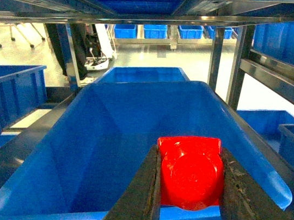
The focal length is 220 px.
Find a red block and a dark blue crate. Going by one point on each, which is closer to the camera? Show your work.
Red block: at (190, 174), depth ≈ 8.3 cm
Dark blue crate: at (99, 135), depth ≈ 62.2 cm
Compare the depths: 8.3 < 62.2
Closer: red block
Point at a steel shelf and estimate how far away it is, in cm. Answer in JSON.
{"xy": [240, 68], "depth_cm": 99.7}
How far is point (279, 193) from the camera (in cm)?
23.6
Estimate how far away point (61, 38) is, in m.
0.923
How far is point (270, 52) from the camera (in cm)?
85.7
